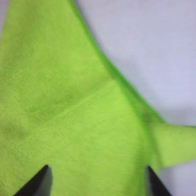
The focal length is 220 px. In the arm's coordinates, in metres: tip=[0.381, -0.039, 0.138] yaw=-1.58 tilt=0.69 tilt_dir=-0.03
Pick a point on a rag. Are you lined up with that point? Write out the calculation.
Rag: at (56, 124)
Where the gripper would land if it went straight down: (103, 146)
Gap right in the image ≈ -0.040 m
Gap up in the image ≈ 0.017 m
Image right, in the arm's axes = (cos(yaw), sin(yaw)) = (cos(-1.58), sin(-1.58)) = (-0.009, -1.000)
Image up, in the arm's axes = (-sin(yaw), cos(yaw)) = (1.000, -0.009)
Move = gap right × image right + gap up × image up = -0.040 × (-0.009, -1.000) + 0.017 × (1.000, -0.009) = (0.017, 0.040) m
New position = tip + move = (0.381, -0.039) + (0.017, 0.040) = (0.398, 0.001) m
Distance to move = √(0.017² + 0.040²) = 0.043 m
Lined up (within 0.02 m)? 0.043 ≥ 0.02, so no
